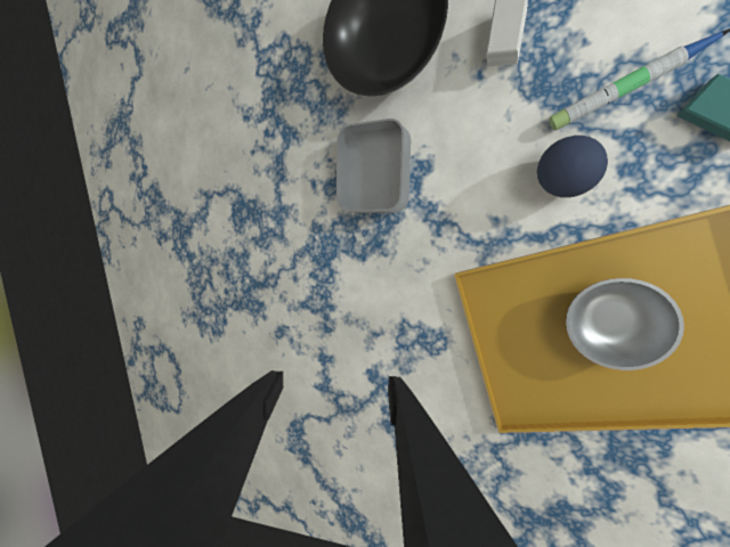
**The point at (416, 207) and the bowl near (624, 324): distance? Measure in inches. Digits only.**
9.7

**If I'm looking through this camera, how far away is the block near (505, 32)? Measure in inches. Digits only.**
12.1

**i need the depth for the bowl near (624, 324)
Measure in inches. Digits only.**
12.2

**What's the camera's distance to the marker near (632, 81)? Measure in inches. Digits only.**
11.1

